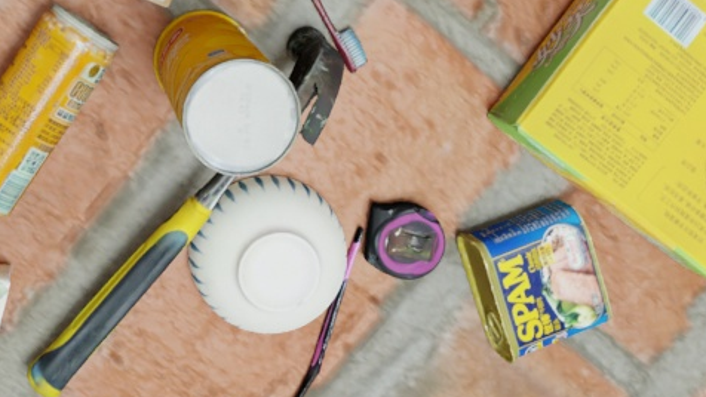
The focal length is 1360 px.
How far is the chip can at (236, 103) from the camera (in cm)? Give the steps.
Opposite edges: (189, 11), (267, 168)
True size parallel to the image plane ≈ 11.2 cm
Apparent size = √((267 − 189)² + (168 − 11)²) = 175 px
Depth = focal length × true size / apparent size = 1360 × 11.2 / 175 = 87.0 cm
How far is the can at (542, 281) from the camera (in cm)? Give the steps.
Opposite edges: (511, 213), (557, 341)
True size parallel to the image plane ≈ 10.1 cm
Apparent size = √((557 − 511)² + (341 − 213)²) = 136 px
Depth = focal length × true size / apparent size = 1360 × 10.1 / 136 = 101.0 cm
